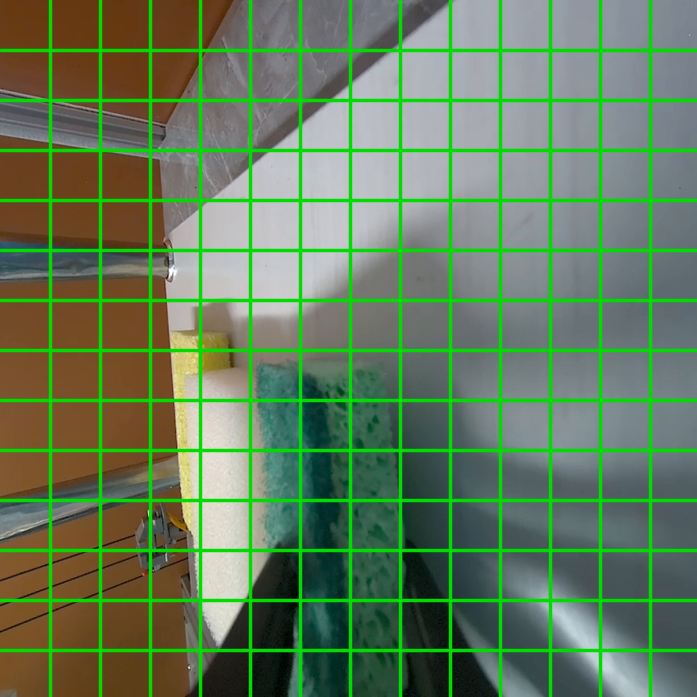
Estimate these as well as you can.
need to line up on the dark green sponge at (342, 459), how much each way 0.1 cm to the left and 3.2 cm up
